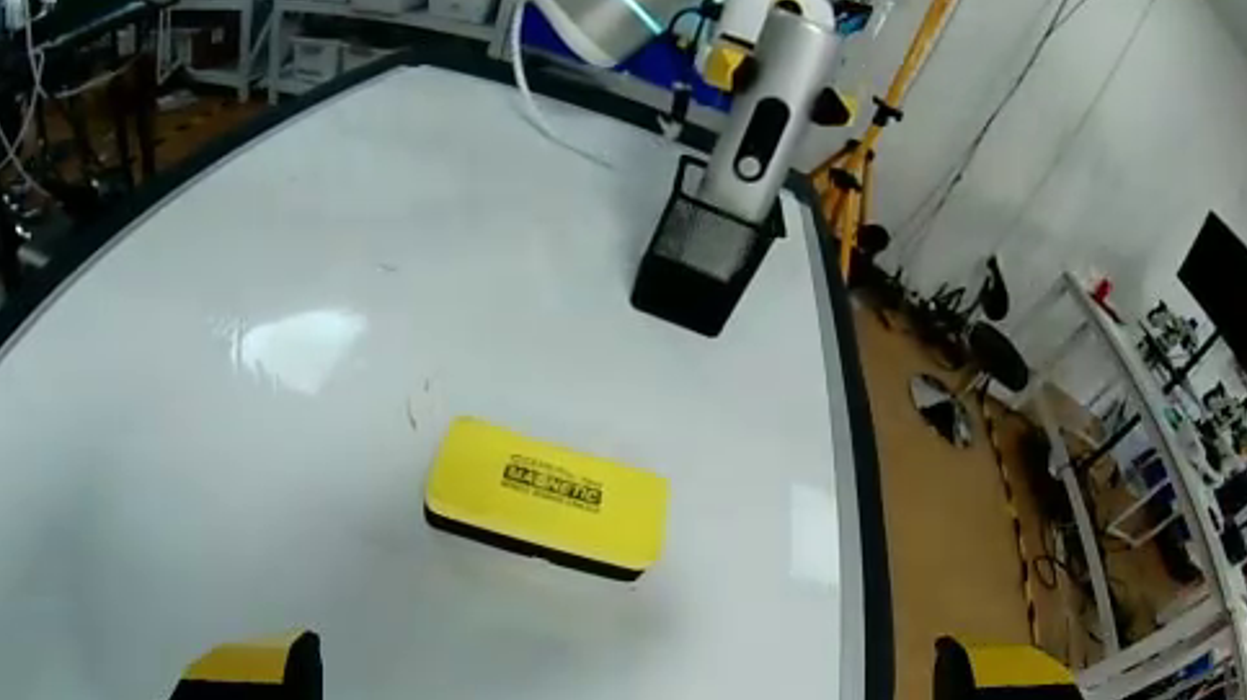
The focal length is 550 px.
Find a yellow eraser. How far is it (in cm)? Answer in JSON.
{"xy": [515, 492], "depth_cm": 23.5}
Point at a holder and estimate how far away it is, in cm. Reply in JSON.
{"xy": [703, 254], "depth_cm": 34.5}
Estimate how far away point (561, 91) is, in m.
0.66
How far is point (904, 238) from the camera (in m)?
2.29
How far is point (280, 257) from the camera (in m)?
0.31
